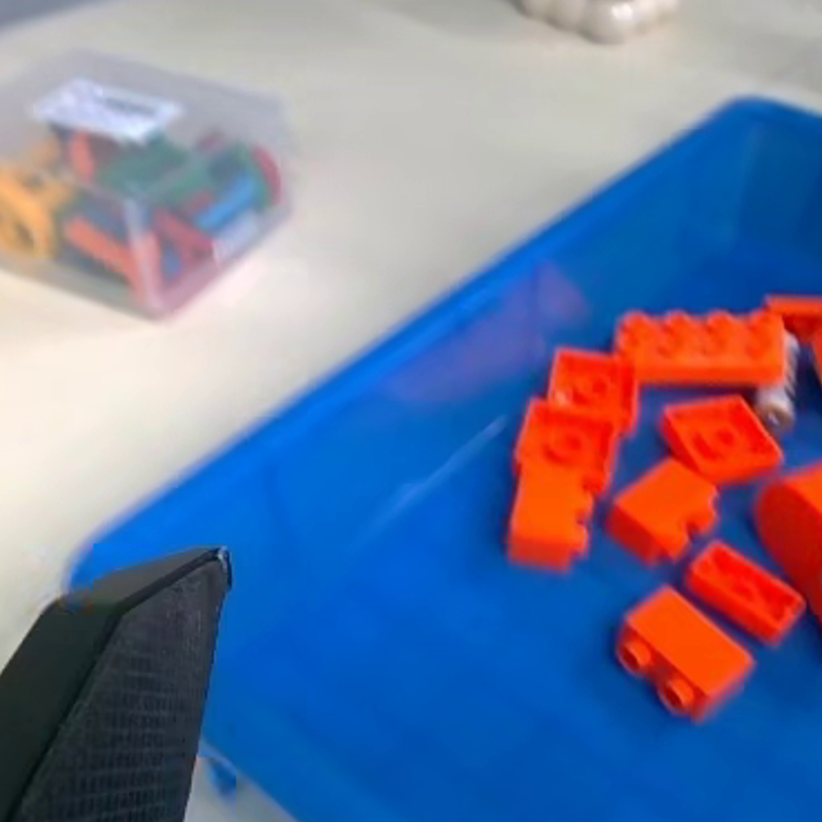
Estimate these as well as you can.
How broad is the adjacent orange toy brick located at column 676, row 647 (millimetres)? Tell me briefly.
22 mm wide.
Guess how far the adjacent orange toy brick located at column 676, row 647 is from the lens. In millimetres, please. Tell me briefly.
That's 230 mm.
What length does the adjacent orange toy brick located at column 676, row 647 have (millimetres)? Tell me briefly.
33 mm.
